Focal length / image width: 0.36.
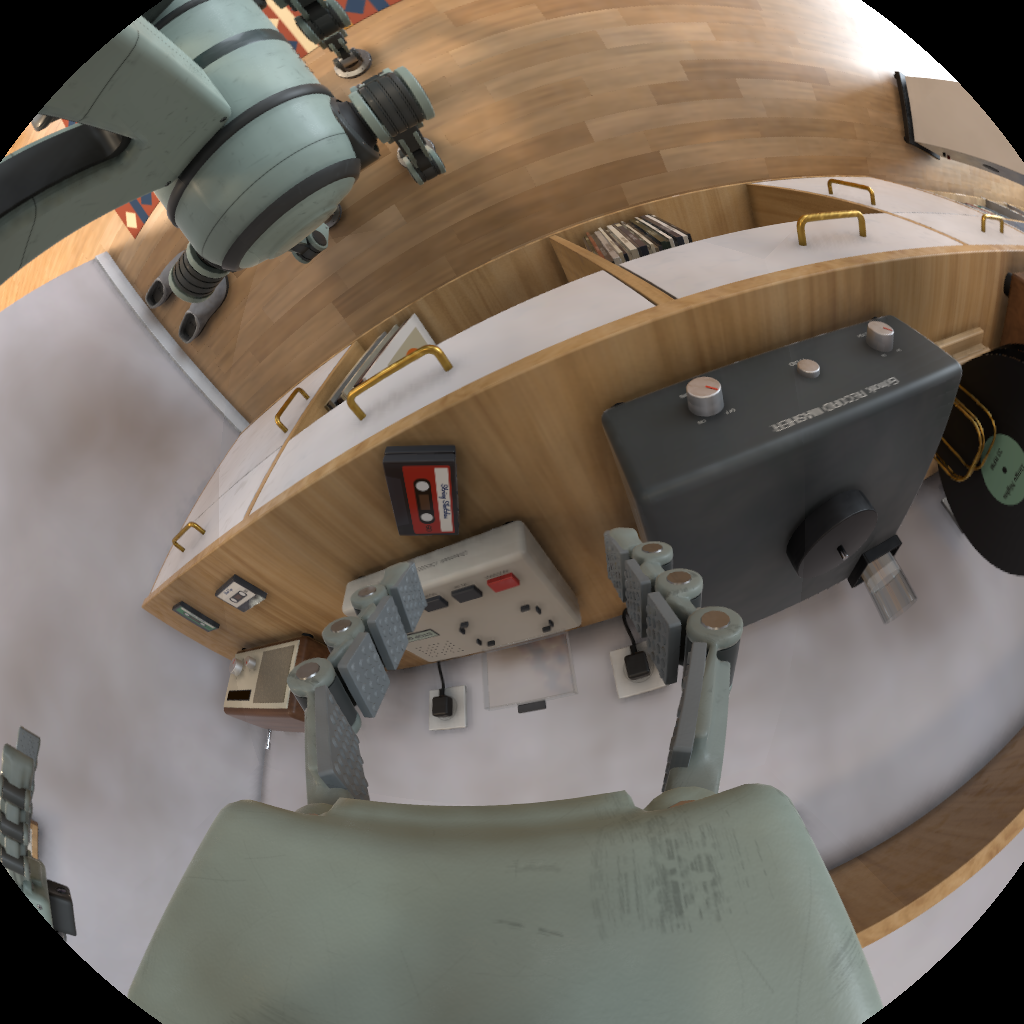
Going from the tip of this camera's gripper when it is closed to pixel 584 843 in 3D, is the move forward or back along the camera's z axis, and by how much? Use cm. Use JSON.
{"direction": "back", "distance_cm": 11.8}

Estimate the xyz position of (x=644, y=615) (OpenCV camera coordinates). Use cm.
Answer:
(4.2, 3.3, 11.1)

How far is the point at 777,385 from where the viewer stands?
0.734ft

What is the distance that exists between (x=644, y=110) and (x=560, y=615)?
3.841 feet

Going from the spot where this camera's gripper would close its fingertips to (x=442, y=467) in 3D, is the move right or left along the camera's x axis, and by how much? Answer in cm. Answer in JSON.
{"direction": "left", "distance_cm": 5.9}

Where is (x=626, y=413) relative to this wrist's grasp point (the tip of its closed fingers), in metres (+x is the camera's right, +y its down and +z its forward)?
(0.091, -0.107, 0.132)

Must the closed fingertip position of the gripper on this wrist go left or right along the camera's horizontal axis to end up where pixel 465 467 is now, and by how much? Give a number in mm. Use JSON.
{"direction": "left", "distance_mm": 43}

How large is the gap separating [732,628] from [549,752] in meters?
0.564

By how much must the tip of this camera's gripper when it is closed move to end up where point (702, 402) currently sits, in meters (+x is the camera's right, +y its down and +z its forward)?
(0.134, -0.106, 0.084)

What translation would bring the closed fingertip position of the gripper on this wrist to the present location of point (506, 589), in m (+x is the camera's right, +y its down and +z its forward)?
(-0.006, 0.054, 0.246)

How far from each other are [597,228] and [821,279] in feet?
2.171

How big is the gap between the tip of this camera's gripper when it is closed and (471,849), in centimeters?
11.7

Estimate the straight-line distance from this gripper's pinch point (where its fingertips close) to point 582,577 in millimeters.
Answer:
373

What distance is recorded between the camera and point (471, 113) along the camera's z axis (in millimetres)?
518

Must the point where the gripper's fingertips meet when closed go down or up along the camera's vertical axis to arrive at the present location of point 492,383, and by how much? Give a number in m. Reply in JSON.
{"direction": "up", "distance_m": 0.132}

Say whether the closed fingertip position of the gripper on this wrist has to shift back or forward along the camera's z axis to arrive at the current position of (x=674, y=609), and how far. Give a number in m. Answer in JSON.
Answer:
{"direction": "back", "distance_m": 0.053}

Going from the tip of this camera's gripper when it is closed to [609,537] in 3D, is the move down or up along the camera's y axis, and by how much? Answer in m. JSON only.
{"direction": "up", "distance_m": 0.019}

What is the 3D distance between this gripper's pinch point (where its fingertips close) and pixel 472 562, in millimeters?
239

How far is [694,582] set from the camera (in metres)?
0.099

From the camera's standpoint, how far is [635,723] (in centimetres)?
48.5
